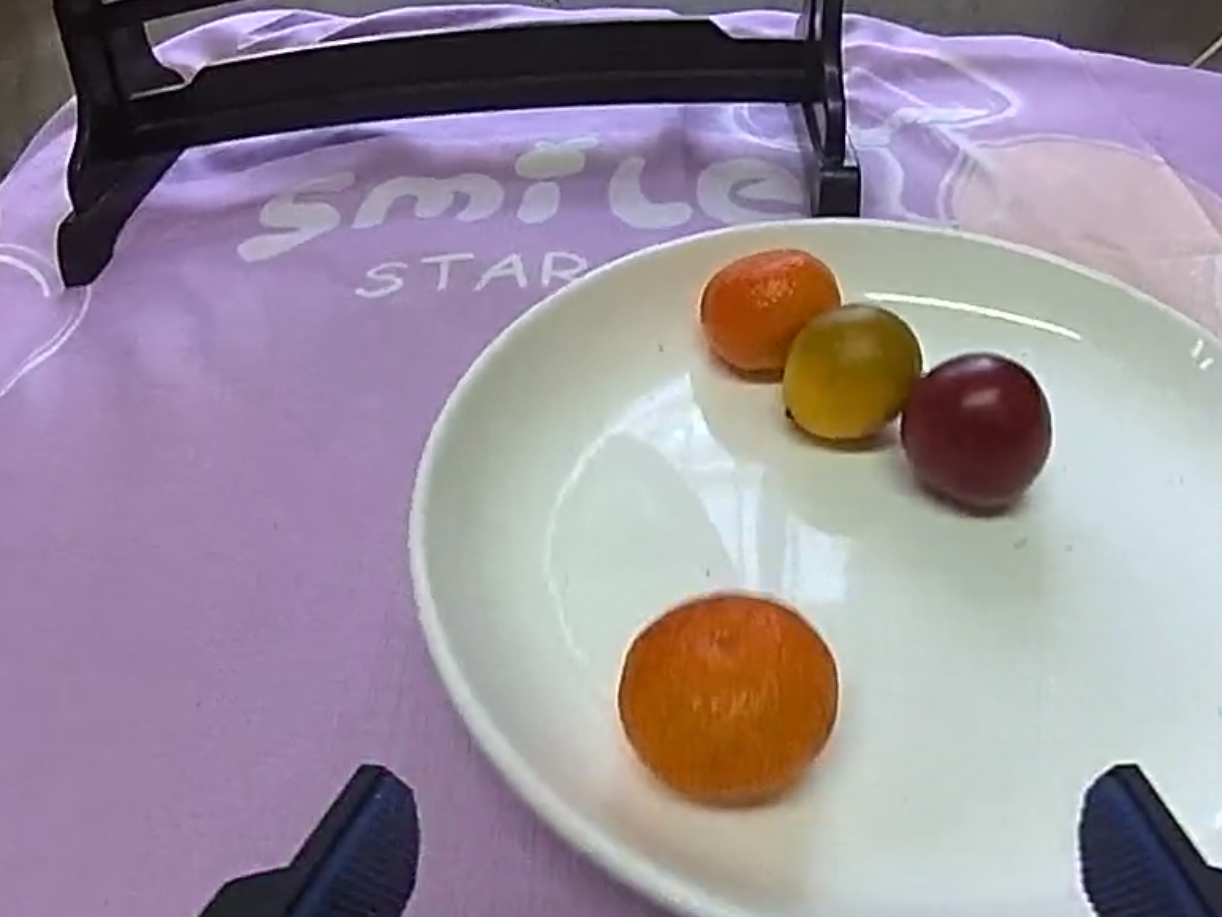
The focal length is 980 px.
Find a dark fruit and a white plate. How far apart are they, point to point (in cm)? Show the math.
Dark fruit: at (975, 423), depth ≈ 24.9 cm
White plate: at (1186, 608), depth ≈ 24.7 cm
Difference across the image ≈ 7.8 cm
Depth difference = 24.9 − 24.7 = 0.2 cm
Straight-line distance = √(difference across the image² + depth difference²) = √(7.8² + 0.2²) = 7.8 cm
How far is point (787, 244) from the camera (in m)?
0.323
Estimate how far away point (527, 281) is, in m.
0.333
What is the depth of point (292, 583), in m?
0.245
